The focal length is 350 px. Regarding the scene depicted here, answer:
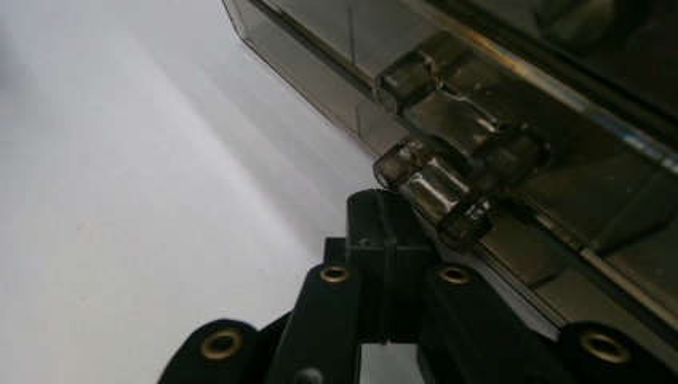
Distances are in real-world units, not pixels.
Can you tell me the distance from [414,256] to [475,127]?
27mm

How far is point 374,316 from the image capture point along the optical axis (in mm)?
70

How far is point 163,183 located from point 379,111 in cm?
9.0

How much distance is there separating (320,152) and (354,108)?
0.078ft

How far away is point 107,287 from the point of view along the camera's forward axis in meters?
0.118

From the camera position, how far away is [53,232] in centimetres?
13.1

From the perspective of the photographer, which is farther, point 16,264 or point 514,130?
point 16,264

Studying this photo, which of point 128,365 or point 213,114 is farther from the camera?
point 213,114

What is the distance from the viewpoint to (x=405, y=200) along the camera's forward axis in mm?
86

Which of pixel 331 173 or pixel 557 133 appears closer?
pixel 557 133

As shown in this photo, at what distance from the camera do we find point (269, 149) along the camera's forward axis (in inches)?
5.23

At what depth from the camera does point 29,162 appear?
0.147 m

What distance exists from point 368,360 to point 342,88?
0.265ft

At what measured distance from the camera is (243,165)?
0.132m

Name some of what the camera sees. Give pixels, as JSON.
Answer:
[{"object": "clear handle", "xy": [446, 172]}]

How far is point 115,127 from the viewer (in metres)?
0.149

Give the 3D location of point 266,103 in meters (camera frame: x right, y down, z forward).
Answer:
(-0.030, -0.036, 0.143)

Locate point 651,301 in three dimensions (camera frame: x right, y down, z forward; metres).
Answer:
(0.058, 0.020, 0.064)
